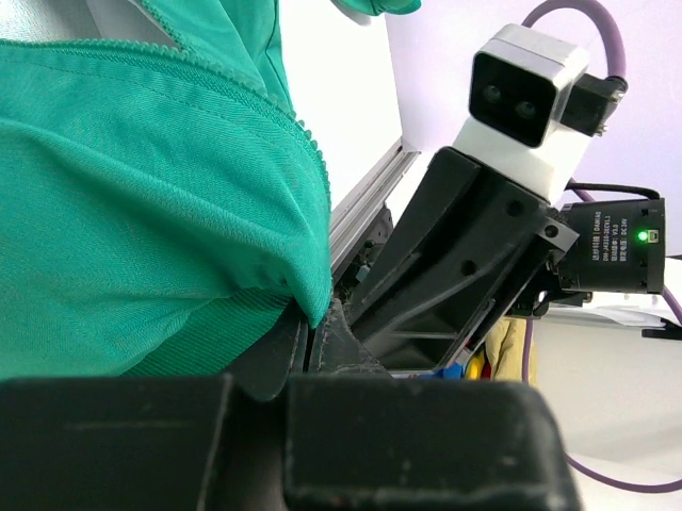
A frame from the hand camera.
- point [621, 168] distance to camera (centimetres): 58.6
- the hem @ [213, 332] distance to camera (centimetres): 12.5
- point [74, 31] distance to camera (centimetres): 19.7
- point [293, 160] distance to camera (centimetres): 11.5
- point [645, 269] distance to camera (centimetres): 22.4
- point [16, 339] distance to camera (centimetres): 10.5
